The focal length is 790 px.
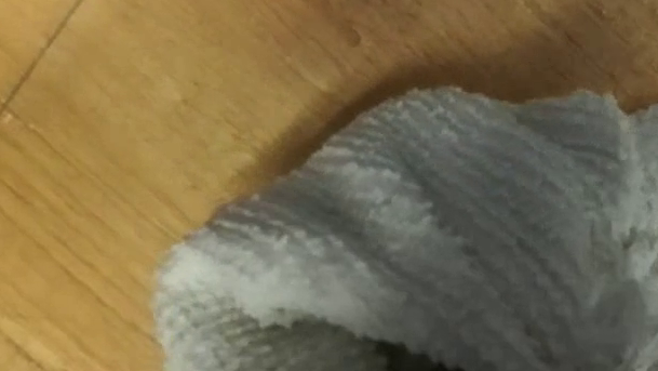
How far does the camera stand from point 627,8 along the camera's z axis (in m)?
0.234

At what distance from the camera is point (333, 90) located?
9.80 inches

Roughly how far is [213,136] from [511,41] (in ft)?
0.317

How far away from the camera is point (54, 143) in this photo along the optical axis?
0.264m

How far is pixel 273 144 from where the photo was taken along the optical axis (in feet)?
0.833

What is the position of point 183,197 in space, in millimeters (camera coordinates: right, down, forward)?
(-47, 4, 260)

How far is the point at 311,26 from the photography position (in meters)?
0.248

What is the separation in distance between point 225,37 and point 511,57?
0.087m

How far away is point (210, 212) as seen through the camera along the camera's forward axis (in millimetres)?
260

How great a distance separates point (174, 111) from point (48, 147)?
0.144 ft

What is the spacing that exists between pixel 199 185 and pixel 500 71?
10.1 cm

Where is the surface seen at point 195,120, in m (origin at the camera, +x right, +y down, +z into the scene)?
(-0.042, -0.020, 0.257)

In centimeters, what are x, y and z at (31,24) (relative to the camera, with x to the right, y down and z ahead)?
(-9.2, -4.9, 26.0)

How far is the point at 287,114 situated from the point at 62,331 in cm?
10.8

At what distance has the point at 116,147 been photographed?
26.1 centimetres

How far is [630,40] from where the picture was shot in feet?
0.770

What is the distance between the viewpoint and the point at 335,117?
0.820 feet

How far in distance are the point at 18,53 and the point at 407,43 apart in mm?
122
